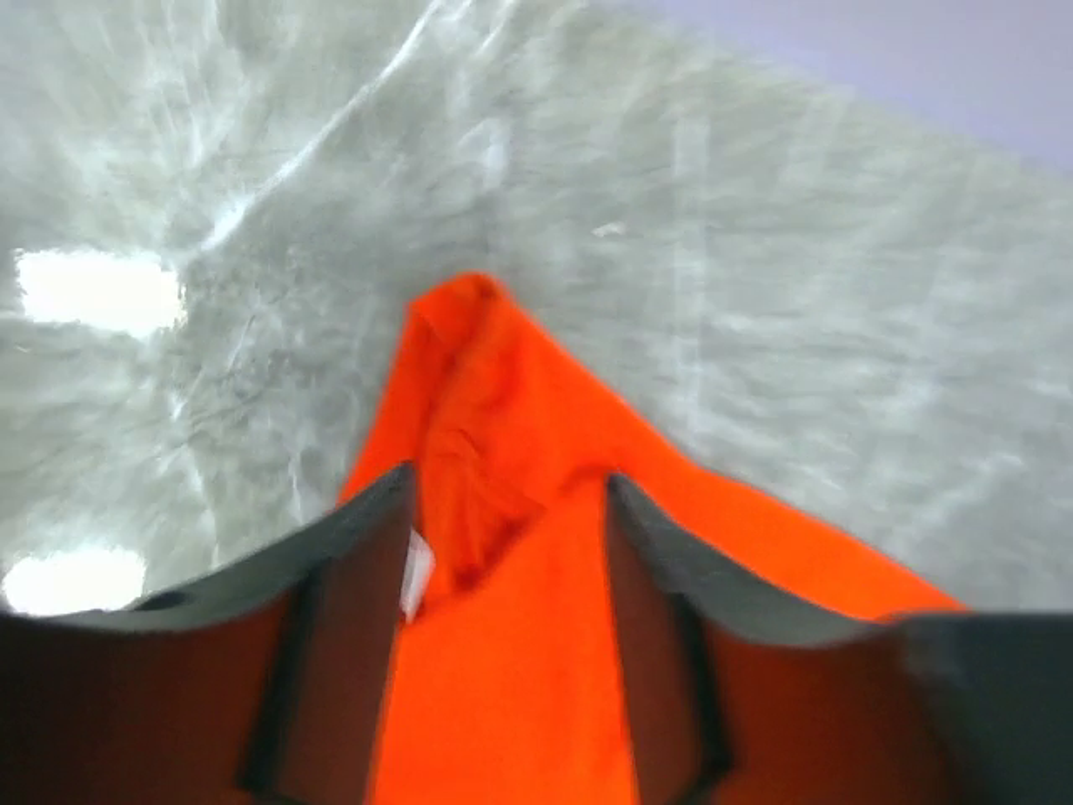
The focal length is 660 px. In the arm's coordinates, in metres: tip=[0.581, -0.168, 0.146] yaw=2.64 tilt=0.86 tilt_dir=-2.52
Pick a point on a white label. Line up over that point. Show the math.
White label: at (419, 582)
Going straight down, the gripper lands at: (376, 410)
Error right in the picture: about 0.016 m
Error up in the picture: about -0.075 m
Picture right, in the arm's axes = (cos(yaw), sin(yaw)) = (cos(2.64), sin(2.64)) = (-0.877, 0.481)
Picture up, in the arm's axes = (-sin(yaw), cos(yaw)) = (-0.481, -0.877)
Move = error right * picture right + error up * picture up = 0.016 * (-0.877, 0.481) + (-0.075) * (-0.481, -0.877) = (0.022, 0.073) m
Target = tip + move = (0.581, -0.168) + (0.022, 0.073) = (0.603, -0.095) m
Distance to move = sqrt(0.022^2 + 0.073^2) = 0.076 m
Lined up before moving (within 0.02 m)? 0.076 >= 0.02, so no
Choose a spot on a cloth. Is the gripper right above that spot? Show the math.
Cloth: at (505, 695)
Going straight down, the gripper lands at: (376, 410)
Error right in the picture: about 0.056 m
Error up in the picture: about -0.136 m
Picture right, in the arm's axes = (cos(yaw), sin(yaw)) = (cos(2.64), sin(2.64)) = (-0.877, 0.481)
Picture up, in the arm's axes = (-sin(yaw), cos(yaw)) = (-0.481, -0.877)
Move = error right * picture right + error up * picture up = 0.056 * (-0.877, 0.481) + (-0.136) * (-0.481, -0.877) = (0.016, 0.146) m
Target = tip + move = (0.581, -0.168) + (0.016, 0.146) = (0.597, -0.022) m
Distance to move = sqrt(0.016^2 + 0.146^2) = 0.147 m
Lined up (within 0.02 m)? 0.147 >= 0.02, so no
